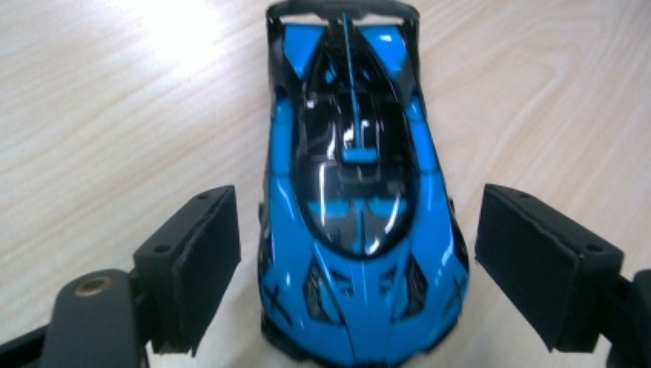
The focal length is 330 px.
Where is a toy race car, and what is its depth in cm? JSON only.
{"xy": [363, 256], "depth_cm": 10.4}
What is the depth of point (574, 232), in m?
0.07
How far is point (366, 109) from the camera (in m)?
0.12
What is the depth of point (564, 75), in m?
0.18
